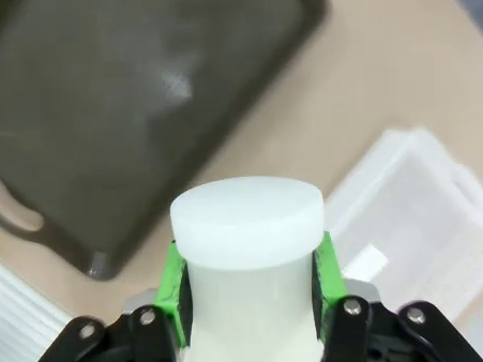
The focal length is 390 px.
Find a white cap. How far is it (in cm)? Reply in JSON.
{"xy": [243, 223], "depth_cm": 10.9}
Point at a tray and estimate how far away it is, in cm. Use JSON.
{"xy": [136, 30], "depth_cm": 35.5}
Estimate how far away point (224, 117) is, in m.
0.385
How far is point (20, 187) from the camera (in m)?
0.386
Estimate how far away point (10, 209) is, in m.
0.385
